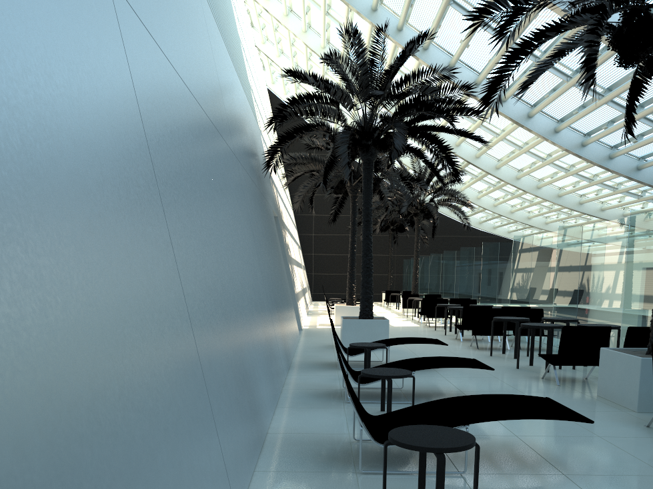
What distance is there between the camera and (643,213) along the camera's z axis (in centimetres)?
956

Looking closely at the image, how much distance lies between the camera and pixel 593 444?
522 centimetres

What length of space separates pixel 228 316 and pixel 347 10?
17.7 m

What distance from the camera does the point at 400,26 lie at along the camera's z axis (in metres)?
18.9

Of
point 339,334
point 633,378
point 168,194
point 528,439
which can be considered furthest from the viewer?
point 339,334

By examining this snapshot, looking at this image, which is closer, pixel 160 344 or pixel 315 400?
pixel 160 344

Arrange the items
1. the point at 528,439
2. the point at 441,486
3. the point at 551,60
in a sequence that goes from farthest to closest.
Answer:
the point at 551,60 → the point at 528,439 → the point at 441,486

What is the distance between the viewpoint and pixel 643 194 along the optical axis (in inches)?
872

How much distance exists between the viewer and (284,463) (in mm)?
4527

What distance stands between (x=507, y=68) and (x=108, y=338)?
291 inches

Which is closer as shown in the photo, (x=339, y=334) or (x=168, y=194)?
(x=168, y=194)

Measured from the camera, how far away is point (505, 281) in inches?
678

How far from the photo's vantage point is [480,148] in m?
25.2

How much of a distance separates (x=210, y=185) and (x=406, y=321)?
15927 millimetres

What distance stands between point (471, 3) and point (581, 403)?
12.2 m

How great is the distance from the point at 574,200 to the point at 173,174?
23957 millimetres

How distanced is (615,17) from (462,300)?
878 cm

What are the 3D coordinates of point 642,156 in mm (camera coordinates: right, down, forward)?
(9852, -2654, 19049)

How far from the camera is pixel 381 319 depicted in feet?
42.0

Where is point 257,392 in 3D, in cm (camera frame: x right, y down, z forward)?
(-67, 140, 542)

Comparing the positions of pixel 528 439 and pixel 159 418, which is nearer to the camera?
pixel 159 418

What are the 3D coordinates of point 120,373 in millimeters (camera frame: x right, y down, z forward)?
(-787, 486, 2160)

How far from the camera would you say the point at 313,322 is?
65.0ft
